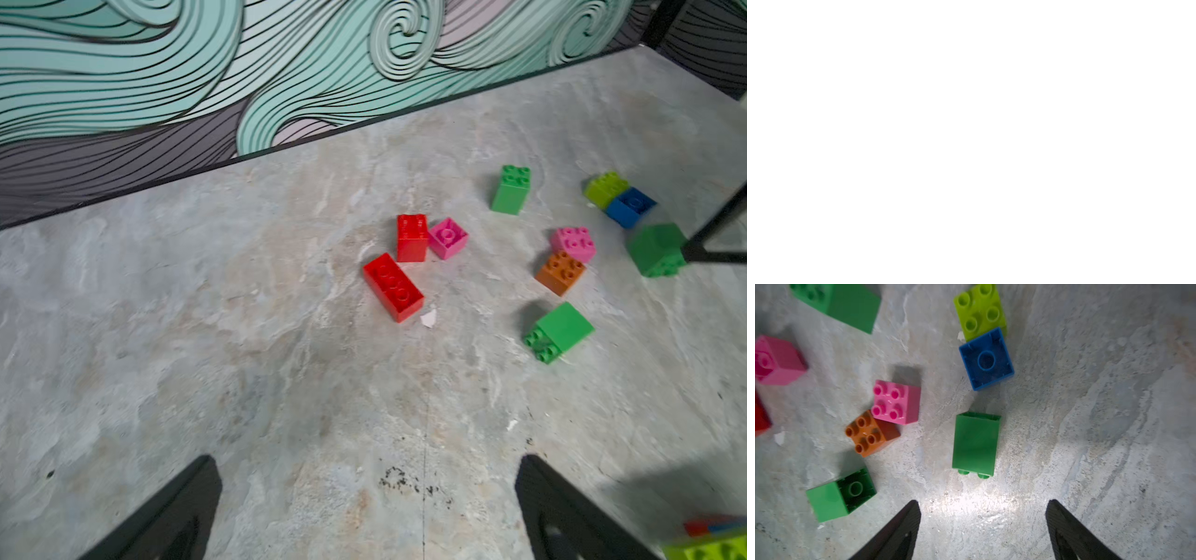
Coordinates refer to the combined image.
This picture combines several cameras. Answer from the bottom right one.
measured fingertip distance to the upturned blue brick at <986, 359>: 0.10 metres
